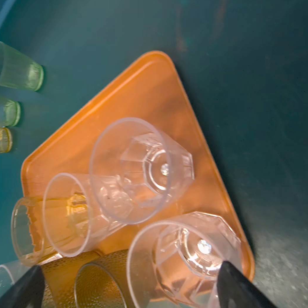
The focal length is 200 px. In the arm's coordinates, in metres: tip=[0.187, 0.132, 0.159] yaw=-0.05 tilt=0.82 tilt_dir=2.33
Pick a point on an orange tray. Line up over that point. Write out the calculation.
Orange tray: pixel (150, 90)
Where the gripper would land: (205, 220)
Offset right in the image: about -0.069 m
Offset up in the image: about 0.147 m
Image right, in the arm's axes = (cos(yaw), sin(yaw)) = (cos(-0.05), sin(-0.05)) = (0.999, -0.050)
Image up, in the arm's axes = (-sin(yaw), cos(yaw)) = (0.050, 0.999)
Move = offset right * image right + offset up * image up = -0.069 * (0.999, -0.050) + 0.147 * (0.050, 0.999) = (-0.062, 0.150) m
Goal = tip + move = (0.187, 0.132) + (-0.062, 0.150) = (0.125, 0.282) m
Length of the move = sqrt((-0.062)^2 + 0.150^2) = 0.162 m
Lined up before moving (within 0.02 m)? 0.162 >= 0.02, so no
